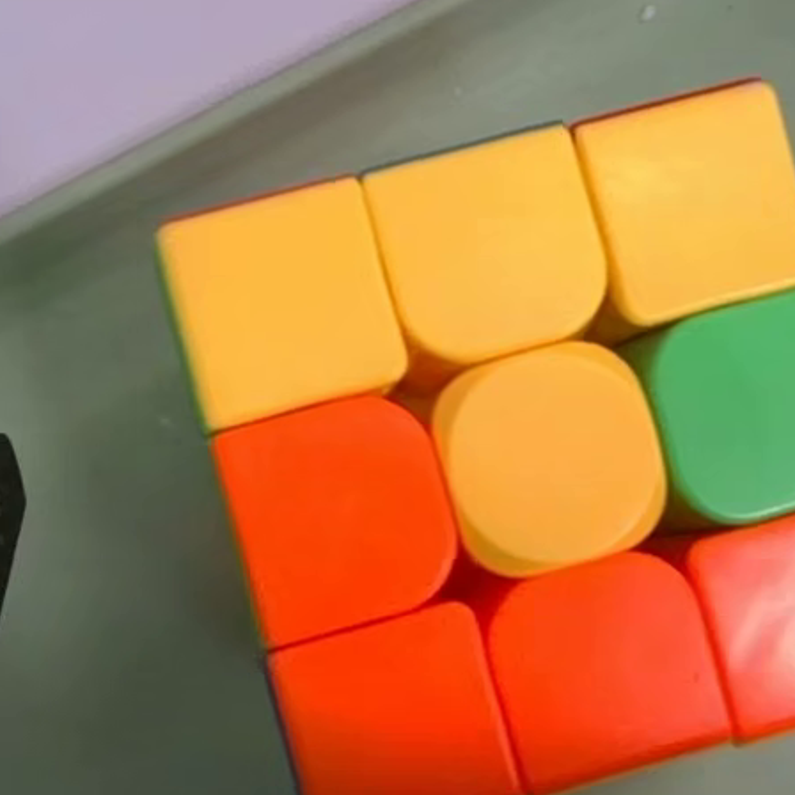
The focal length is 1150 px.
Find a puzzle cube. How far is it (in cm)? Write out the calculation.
Pixel: (593, 659)
Edge pixels: (463, 147), (626, 769)
Apparent span = √((626 - 463)² + (769 - 147)²) = 643 px
True span ≈ 5.5 cm
Distance = focal length · true span / apparent span = 1150 · 5.5 / 643 = 9.8 cm
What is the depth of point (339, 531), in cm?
9.7
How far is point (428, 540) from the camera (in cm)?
9.7
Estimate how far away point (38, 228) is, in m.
0.151
